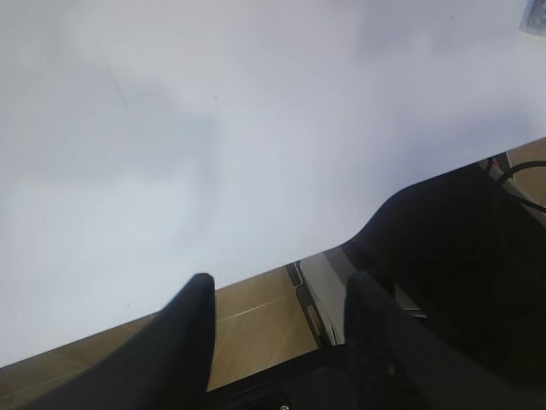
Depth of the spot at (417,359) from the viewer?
Around 7.6 cm.
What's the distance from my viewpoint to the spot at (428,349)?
It's 7.9 cm away.
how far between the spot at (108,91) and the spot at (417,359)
Roughly 25.7 cm in a straight line.
